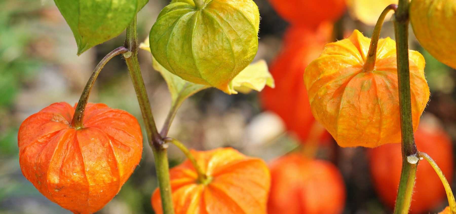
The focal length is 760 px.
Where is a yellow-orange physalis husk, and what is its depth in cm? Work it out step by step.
Pixel: (363, 91)
Edges: (304, 77), (424, 107)
Span in the image = √((424 - 304)² + (107 - 77)²) = 124 px
True span ≈ 4.6 cm
Distance = focal length × true span / span in the image = 760 × 4.6 / 124 = 28.2 cm
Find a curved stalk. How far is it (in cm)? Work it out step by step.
Pixel: (89, 86)
Edges: (71, 125), (117, 47)
Span in the image = √((117 - 71)² + (125 - 47)²) = 91 px
True span ≈ 3.5 cm
Distance = focal length × true span / span in the image = 760 × 3.5 / 91 = 29.2 cm
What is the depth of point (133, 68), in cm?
30.0
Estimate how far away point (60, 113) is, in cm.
31.3
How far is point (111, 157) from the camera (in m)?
0.291
